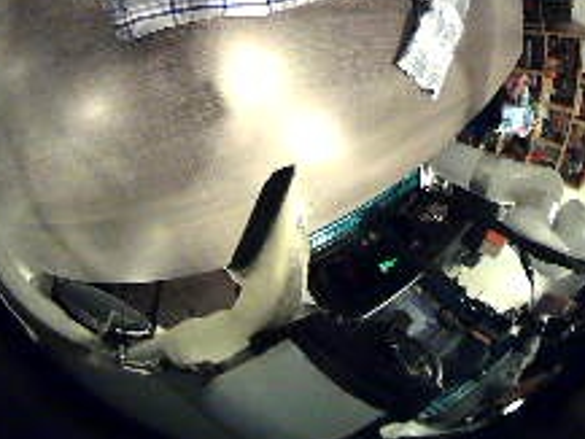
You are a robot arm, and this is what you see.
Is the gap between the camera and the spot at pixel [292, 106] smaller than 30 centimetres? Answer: Yep
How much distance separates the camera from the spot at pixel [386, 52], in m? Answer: Roughly 0.139 metres.
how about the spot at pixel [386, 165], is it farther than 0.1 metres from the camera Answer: Yep
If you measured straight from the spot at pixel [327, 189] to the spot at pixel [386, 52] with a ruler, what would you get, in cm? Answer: Somewhere around 16.1 centimetres.
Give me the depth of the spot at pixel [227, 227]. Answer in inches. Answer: Approximately 8.4 inches.
